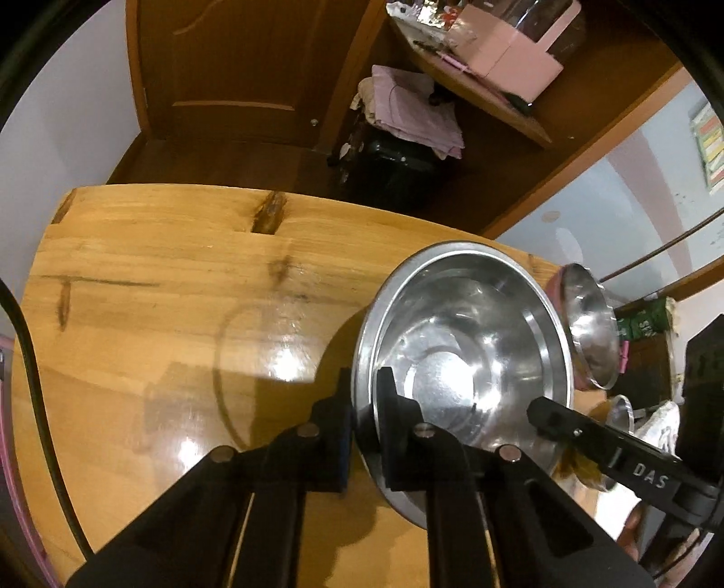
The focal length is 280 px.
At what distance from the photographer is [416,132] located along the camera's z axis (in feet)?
1.996

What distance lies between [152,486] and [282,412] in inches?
4.15

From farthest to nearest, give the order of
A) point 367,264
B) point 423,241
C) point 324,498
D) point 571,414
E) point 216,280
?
point 423,241
point 367,264
point 216,280
point 324,498
point 571,414

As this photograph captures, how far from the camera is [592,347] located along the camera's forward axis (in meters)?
0.212

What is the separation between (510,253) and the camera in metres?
0.265

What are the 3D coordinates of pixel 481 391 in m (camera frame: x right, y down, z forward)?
(0.082, 0.057, 0.170)

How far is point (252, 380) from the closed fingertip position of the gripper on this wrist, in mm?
68

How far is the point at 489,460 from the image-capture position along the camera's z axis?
69mm

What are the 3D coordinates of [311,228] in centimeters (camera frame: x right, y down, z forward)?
(-3.6, -5.8, 19.7)

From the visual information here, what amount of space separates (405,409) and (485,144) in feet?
2.428

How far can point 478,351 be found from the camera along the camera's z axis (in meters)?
0.175

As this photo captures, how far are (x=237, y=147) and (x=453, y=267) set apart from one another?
1204 mm

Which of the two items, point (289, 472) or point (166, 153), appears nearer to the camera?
point (289, 472)

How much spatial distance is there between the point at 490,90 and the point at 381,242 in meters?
0.456

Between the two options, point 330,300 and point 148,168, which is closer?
point 330,300

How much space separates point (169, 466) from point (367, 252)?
0.664 ft

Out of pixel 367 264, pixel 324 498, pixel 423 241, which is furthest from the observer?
pixel 423 241

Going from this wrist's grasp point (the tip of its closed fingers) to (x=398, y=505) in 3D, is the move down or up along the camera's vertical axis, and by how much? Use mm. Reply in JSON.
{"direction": "down", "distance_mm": 43}

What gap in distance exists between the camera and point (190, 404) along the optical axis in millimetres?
136

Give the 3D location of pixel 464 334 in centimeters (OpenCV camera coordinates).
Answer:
(6.9, 1.8, 17.5)

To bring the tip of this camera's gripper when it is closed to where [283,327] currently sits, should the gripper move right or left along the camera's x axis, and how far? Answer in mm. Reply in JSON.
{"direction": "left", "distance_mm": 47}

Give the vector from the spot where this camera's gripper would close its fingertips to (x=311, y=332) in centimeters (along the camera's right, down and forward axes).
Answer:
(-3.0, -1.9, 4.4)

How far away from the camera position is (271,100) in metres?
0.826

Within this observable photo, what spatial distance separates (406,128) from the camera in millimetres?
596

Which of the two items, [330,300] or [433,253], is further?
[330,300]

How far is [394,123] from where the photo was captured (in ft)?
1.920
